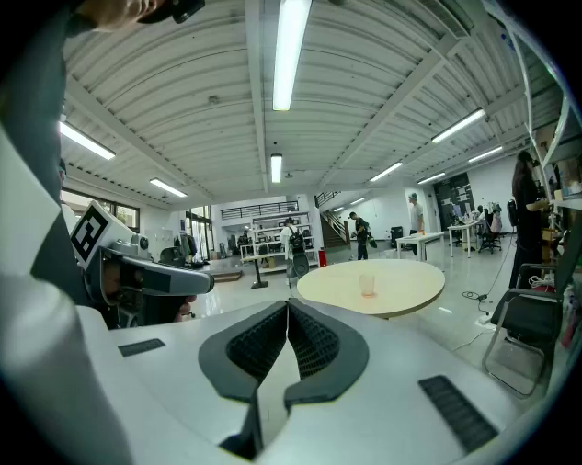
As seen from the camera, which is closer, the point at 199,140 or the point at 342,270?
the point at 342,270

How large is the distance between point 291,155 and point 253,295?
3230 millimetres

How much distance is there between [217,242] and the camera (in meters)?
5.15

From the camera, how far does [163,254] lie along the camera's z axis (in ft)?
4.73

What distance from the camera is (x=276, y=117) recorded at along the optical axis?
5.827ft

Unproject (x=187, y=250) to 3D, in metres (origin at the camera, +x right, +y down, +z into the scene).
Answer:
(-4.095, 0.724, 4.692)

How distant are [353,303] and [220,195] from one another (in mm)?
5172

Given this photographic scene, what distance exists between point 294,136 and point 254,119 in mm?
866

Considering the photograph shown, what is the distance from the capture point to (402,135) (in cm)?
220.9

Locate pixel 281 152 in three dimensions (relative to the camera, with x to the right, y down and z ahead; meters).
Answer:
(-0.195, -1.753, 2.763)

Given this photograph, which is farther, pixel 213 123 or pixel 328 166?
pixel 328 166

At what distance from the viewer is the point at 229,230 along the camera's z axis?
521.6cm

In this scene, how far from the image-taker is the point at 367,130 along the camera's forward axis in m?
2.06

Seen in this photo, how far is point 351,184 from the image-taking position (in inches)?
196.48

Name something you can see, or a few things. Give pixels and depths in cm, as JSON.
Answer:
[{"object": "table", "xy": [411, 287], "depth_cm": 59.5}]

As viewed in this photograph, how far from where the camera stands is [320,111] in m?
1.75

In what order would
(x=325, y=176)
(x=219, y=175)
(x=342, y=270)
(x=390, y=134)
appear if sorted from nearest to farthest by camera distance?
1. (x=342, y=270)
2. (x=390, y=134)
3. (x=219, y=175)
4. (x=325, y=176)

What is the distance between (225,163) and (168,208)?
130.09 inches
